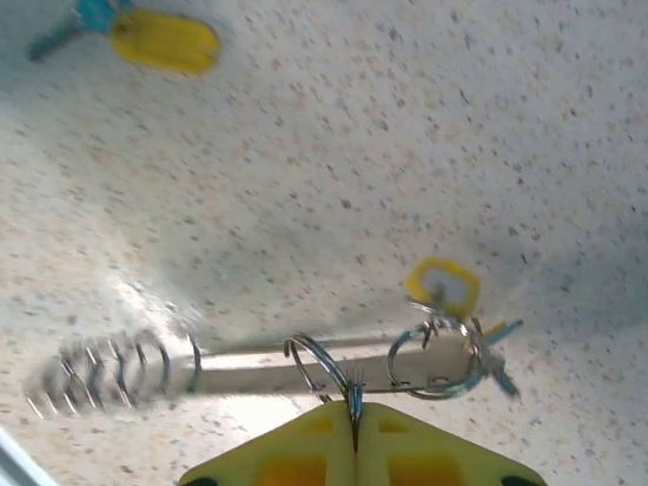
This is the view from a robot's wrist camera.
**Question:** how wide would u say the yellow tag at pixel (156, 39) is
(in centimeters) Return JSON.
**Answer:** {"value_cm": 2.3}

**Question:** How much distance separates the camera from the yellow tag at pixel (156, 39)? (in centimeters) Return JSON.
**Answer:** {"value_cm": 20.1}

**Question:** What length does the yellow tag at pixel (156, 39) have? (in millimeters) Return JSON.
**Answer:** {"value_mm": 50}

